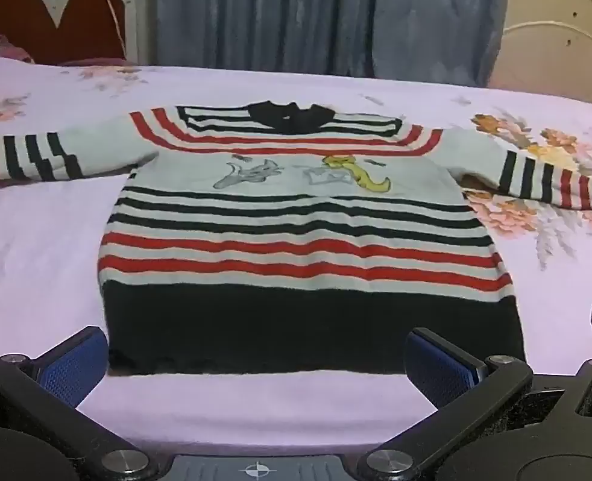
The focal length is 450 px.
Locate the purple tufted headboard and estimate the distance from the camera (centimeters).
I can't spot any purple tufted headboard.
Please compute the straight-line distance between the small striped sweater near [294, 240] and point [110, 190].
23.9 cm
